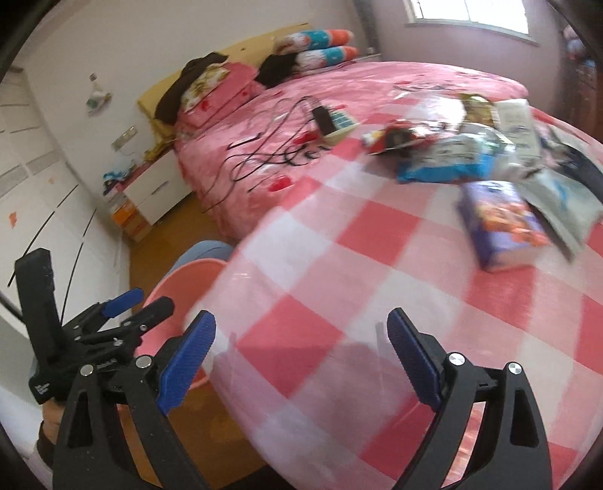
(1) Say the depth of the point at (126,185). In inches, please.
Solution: 52.6 in
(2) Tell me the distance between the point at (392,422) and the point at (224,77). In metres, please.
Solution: 1.738 m
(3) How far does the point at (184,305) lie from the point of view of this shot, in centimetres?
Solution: 37.8 cm
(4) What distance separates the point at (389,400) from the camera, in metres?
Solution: 0.101 m
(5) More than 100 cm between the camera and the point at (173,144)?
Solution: yes
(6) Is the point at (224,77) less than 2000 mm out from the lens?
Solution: yes
